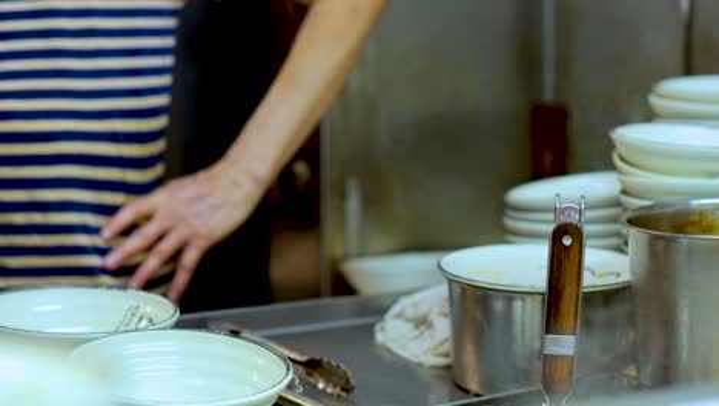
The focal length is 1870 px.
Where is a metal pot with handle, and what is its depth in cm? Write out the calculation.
Location: (520, 316)
Endpoints: (452, 319), (630, 311)
Span in the image = sqrt((630 - 452)**2 + (319 - 311)**2) = 178 px
Real span ~ 17.4 cm
Distance from the camera = focal length * real span / span in the image = 1870 * 17.4 / 178 = 182.8 cm
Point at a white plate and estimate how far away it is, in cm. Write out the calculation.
Location: (530, 268)
Endpoints: (440, 265), (629, 269)
Span in the image = sqrt((629 - 440)**2 + (269 - 265)**2) = 189 px
Real span ~ 19.5 cm
Distance from the camera = focal length * real span / span in the image = 1870 * 19.5 / 189 = 192.9 cm
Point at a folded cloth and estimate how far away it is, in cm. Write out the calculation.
Location: (418, 328)
Endpoints: (407, 359), (434, 286)
Span in the image = sqrt((434 - 407)**2 + (359 - 286)**2) = 78 px
Real span ~ 8.3 cm
Distance from the camera = focal length * real span / span in the image = 1870 * 8.3 / 78 = 199.0 cm
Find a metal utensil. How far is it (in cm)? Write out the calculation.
Location: (301, 362)
Endpoints: (209, 322), (354, 389)
Span in the image = sqrt((354 - 209)**2 + (389 - 322)**2) = 160 px
Real span ~ 15.8 cm
Distance from the camera = focal length * real span / span in the image = 1870 * 15.8 / 160 = 184.7 cm
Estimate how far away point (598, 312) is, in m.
1.824
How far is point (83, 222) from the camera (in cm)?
242.3
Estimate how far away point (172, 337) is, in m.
1.717
